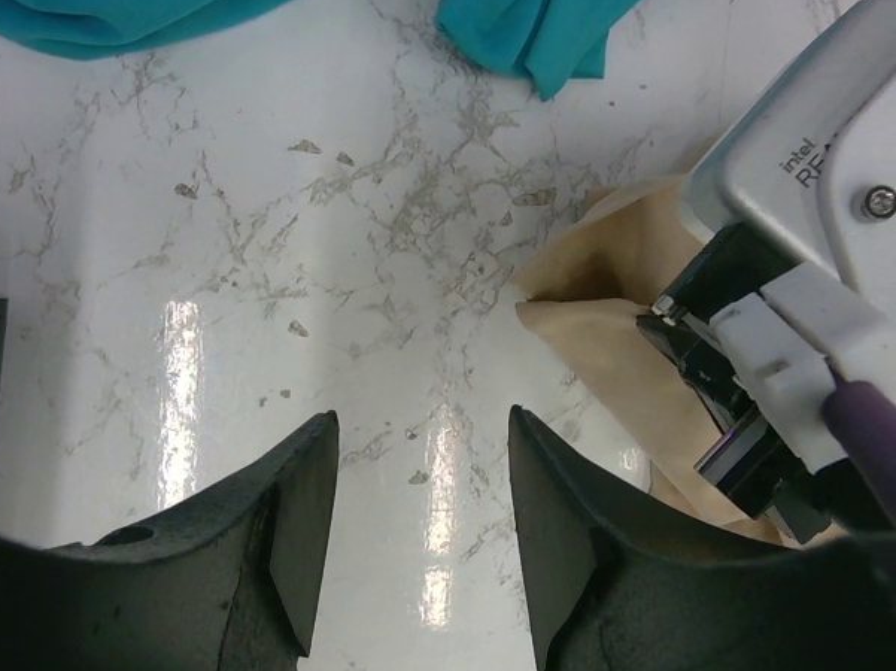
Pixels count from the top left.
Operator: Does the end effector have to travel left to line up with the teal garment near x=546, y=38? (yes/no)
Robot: no
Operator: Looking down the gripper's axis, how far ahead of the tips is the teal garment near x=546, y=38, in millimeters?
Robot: 224
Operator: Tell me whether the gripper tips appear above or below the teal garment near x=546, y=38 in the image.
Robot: below
